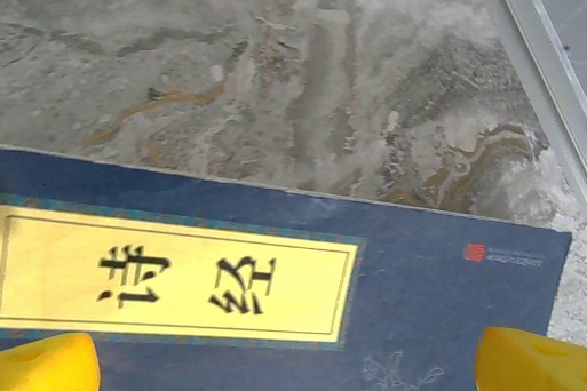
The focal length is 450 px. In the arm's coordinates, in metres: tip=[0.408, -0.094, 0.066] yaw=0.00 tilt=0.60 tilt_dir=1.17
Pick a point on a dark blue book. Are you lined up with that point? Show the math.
Dark blue book: pixel (267, 321)
Where the gripper would land if lowered vertically: (257, 324)
Error right in the image ≈ 0.003 m
Error up in the image ≈ 0.001 m
Image right, in the arm's axes = (cos(yaw), sin(yaw)) = (cos(0.00), sin(0.00)) = (1.000, 0.000)
Image up, in the arm's axes = (-sin(yaw), cos(yaw)) = (0.000, 1.000)
Move = error right * image right + error up * image up = 0.003 * (1.000, 0.000) + 0.001 * (0.000, 1.000) = (0.003, 0.001) m
New position = tip + move = (0.408, -0.094) + (0.003, 0.001) = (0.411, -0.093) m
Distance to move = sqrt(0.003^2 + 0.001^2) = 0.003 m
Lined up (within 0.02 m)? 0.003 < 0.02, so yes
